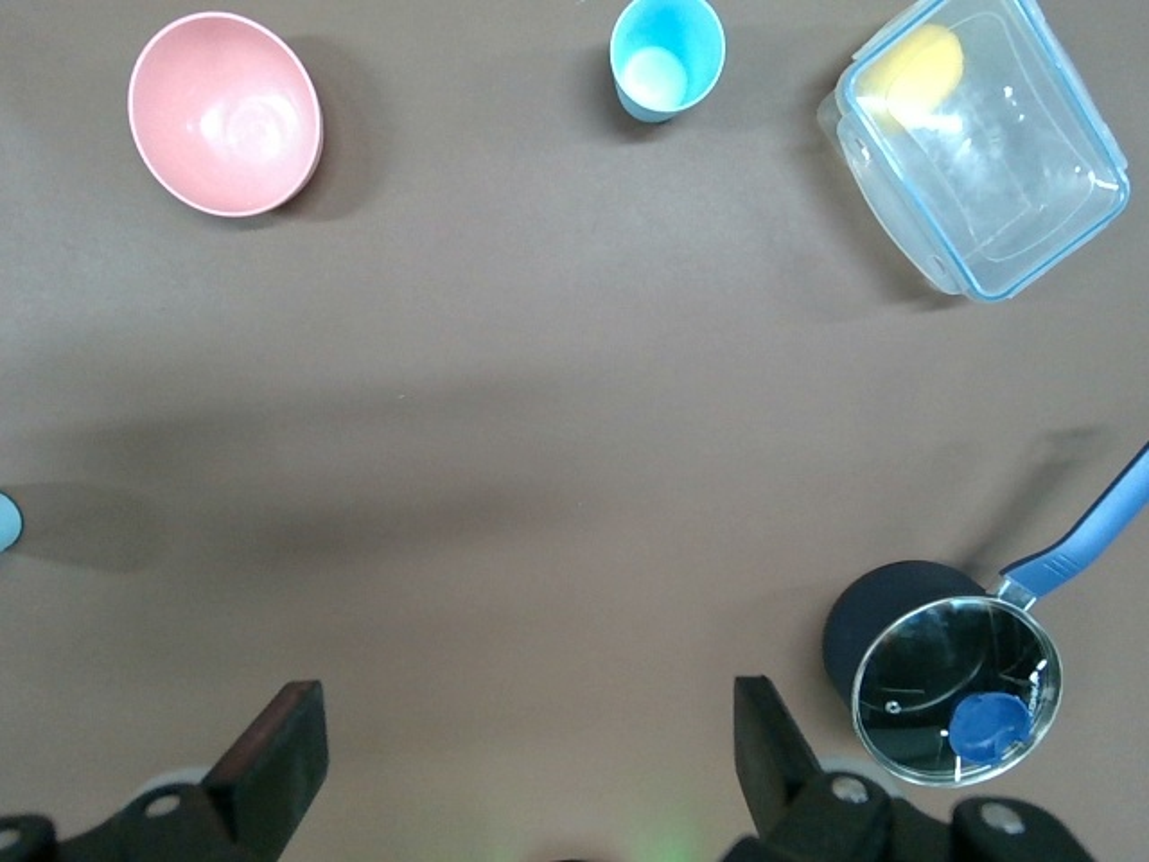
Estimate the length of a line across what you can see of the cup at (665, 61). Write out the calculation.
True size ≈ 8.3 cm
Opposite edges: (611, 61), (722, 61)
Apparent size = 722 - 611 = 111 px
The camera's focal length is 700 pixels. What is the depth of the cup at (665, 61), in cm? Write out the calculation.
Distance = focal length * true size / apparent size = 700 * 8.3 / 111 = 52.3 cm
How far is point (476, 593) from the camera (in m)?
0.63
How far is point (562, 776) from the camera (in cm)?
67.3
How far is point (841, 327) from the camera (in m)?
0.58
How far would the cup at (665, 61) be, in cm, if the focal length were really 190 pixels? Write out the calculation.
Distance = focal length * true size / apparent size = 190 * 8.3 / 111 = 14.2 cm
